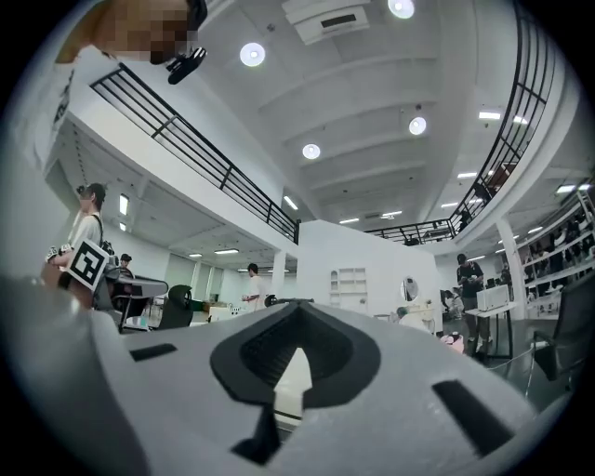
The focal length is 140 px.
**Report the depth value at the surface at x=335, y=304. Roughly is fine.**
3.4 m.

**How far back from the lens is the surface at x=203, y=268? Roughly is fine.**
6.3 m.

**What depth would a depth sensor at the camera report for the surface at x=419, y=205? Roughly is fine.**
5.5 m.

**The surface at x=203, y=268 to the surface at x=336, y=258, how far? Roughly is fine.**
6.6 m.

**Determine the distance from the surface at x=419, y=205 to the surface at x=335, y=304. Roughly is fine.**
6.3 m.

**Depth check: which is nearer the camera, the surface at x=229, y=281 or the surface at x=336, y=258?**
The surface at x=336, y=258.

